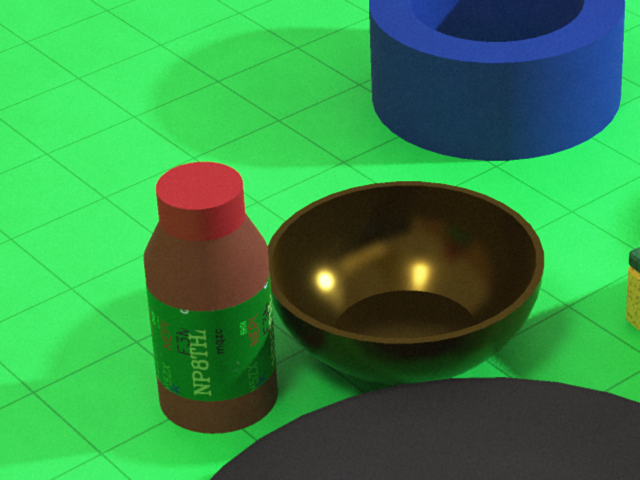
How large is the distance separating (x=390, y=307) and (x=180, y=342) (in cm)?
10.5

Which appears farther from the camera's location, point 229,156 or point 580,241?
point 229,156

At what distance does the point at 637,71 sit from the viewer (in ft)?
3.081

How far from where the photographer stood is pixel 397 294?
0.800m

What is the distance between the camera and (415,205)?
0.803 meters

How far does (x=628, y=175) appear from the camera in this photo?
86.9cm

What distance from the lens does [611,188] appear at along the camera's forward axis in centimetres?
86.2

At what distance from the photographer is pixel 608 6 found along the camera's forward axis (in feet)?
2.923

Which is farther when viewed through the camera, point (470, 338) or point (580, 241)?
point (580, 241)

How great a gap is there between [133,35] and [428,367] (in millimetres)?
322

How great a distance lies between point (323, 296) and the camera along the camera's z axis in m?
0.791

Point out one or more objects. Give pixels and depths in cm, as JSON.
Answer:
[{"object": "bowl", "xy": [405, 279], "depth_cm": 80.3}]

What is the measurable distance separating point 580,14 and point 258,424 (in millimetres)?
253

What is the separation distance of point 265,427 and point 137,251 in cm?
12.6

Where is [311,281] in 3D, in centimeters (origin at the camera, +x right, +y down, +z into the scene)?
(-0.3, 1.6, 79.0)

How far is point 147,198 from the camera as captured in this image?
871mm

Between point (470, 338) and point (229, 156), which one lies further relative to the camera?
point (229, 156)

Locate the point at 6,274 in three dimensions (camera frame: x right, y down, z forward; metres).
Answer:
(-0.125, 0.014, 0.830)
